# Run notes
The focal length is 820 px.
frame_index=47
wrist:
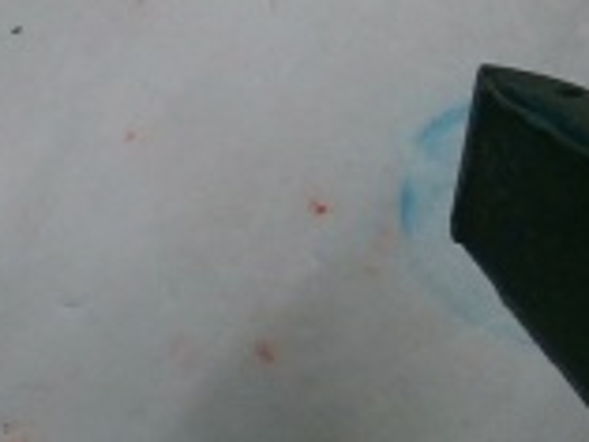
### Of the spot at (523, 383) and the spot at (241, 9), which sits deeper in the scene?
spot at (241, 9)

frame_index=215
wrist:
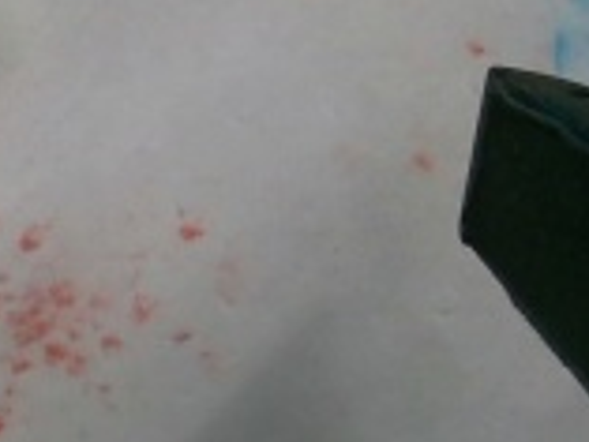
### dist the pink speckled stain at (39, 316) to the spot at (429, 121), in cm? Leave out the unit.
8.4

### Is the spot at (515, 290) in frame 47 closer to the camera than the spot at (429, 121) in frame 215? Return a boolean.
true

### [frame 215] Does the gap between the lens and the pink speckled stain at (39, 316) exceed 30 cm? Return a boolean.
false

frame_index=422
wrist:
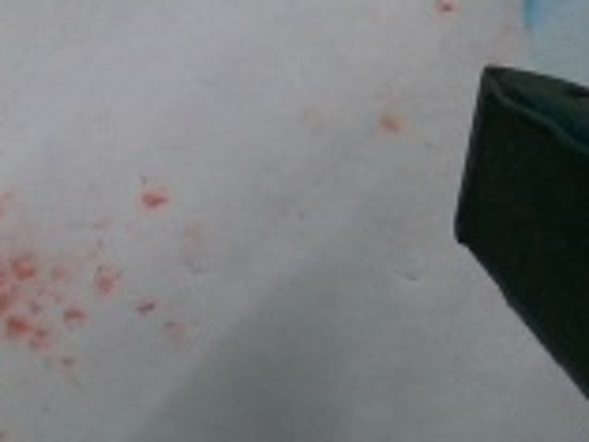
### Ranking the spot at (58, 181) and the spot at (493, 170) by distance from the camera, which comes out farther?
spot at (58, 181)

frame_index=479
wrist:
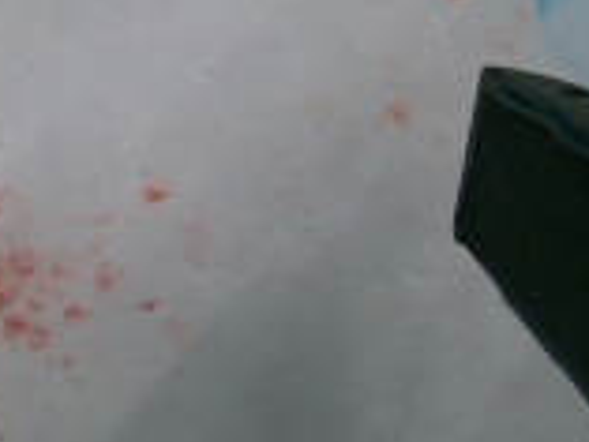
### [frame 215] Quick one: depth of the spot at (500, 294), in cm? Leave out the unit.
14.8

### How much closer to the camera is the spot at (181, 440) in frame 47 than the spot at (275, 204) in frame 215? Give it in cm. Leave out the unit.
2.3

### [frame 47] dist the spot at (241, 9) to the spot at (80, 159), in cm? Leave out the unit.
4.9

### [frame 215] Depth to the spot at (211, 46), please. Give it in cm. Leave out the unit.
17.8

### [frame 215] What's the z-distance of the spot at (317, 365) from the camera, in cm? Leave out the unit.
14.3

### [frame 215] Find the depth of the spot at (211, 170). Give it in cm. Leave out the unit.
16.3

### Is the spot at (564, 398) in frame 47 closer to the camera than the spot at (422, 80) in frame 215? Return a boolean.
true

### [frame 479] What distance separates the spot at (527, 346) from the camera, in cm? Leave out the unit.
13.3

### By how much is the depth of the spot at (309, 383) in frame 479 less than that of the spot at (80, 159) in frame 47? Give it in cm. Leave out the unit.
3.0

